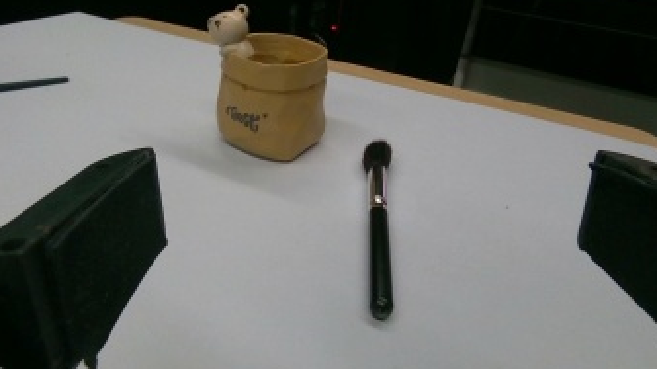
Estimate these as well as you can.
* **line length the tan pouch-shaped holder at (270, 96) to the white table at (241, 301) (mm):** 139
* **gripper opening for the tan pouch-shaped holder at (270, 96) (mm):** 75
